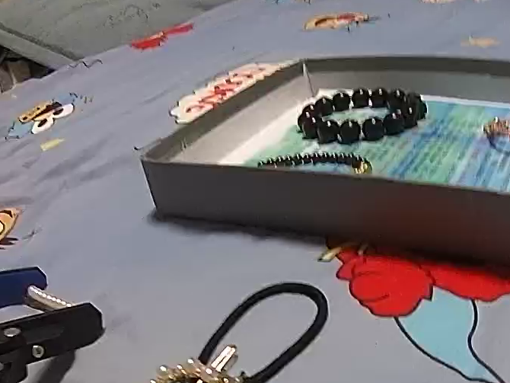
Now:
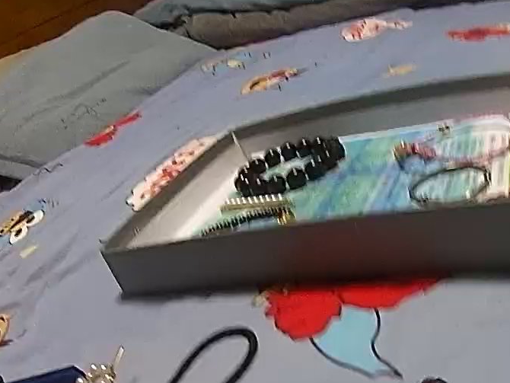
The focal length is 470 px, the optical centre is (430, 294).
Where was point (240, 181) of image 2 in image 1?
[305, 118]
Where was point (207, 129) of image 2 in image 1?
[266, 55]
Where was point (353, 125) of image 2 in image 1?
[438, 86]
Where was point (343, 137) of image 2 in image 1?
[426, 96]
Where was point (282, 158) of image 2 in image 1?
[352, 104]
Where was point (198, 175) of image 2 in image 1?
[256, 100]
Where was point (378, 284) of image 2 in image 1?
[473, 271]
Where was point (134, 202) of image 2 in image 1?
[179, 114]
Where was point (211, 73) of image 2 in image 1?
[275, 1]
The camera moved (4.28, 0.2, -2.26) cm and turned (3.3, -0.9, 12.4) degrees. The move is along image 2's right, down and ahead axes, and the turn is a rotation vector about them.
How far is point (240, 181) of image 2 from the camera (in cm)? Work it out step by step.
In image 1: (305, 118)
Lens distortion: too large to triangulate
Estimated depth ≈ 33.2 cm
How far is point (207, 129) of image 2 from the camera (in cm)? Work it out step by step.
In image 1: (266, 55)
Lens distortion: too large to triangulate
Estimated depth ≈ 51.5 cm
